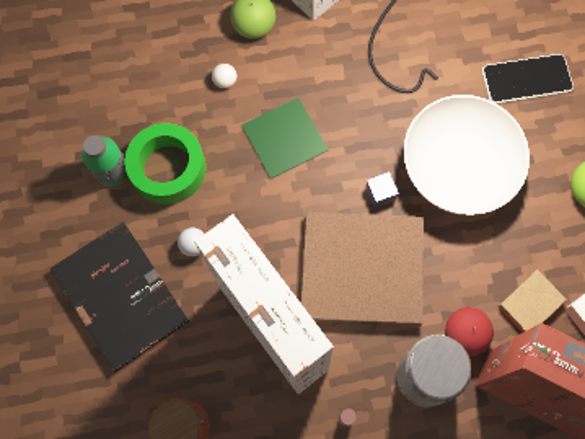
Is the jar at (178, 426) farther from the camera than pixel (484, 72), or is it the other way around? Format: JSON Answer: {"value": "pixel (484, 72)"}
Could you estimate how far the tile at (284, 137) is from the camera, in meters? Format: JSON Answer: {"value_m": 1.34}
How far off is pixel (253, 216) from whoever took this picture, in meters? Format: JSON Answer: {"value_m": 1.31}
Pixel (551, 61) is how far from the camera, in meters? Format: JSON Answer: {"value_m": 1.36}
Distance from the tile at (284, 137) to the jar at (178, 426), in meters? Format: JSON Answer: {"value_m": 0.47}
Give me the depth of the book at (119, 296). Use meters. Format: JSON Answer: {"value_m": 1.27}
